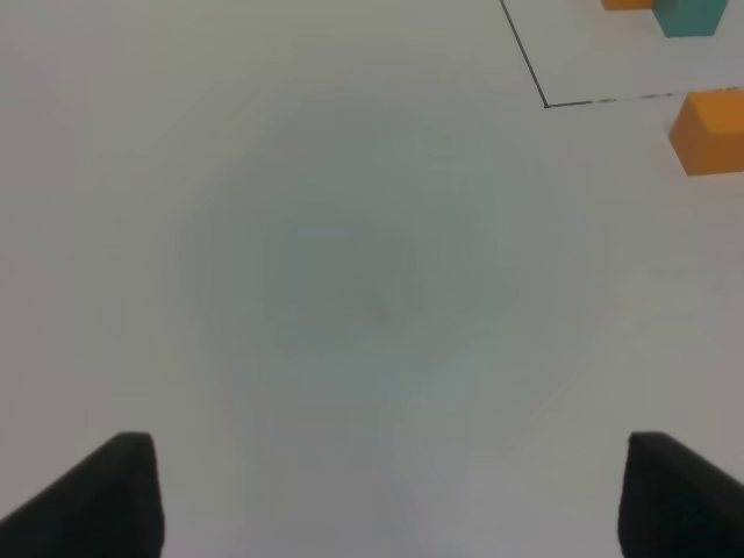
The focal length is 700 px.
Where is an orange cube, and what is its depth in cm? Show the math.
Location: (712, 131)
Endpoints: (706, 91), (706, 174)
Apparent span = 174 − 91 = 83 px
True span ≈ 5.6 cm
Distance from the camera = focal length × true span ÷ apparent span = 700 × 5.6 ÷ 83 = 47.2 cm
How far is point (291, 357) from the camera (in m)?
0.400
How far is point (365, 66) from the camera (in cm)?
55.1
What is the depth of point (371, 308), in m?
0.420
